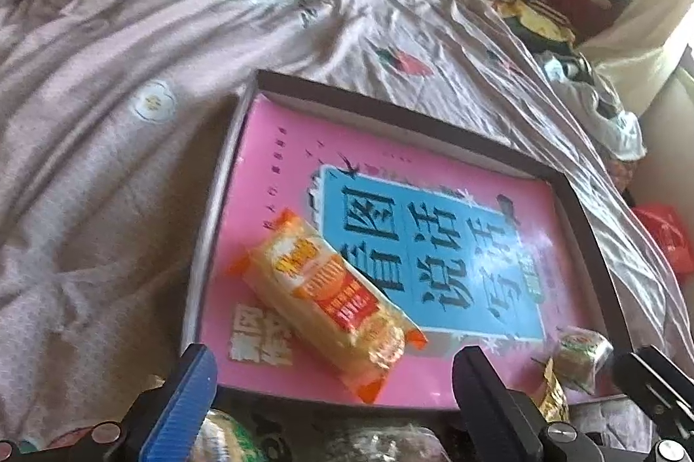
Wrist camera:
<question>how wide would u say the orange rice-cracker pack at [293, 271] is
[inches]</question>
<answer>1.6 in</answer>
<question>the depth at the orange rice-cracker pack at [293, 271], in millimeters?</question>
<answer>192 mm</answer>
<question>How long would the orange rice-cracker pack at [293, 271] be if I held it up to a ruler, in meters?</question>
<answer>0.086 m</answer>
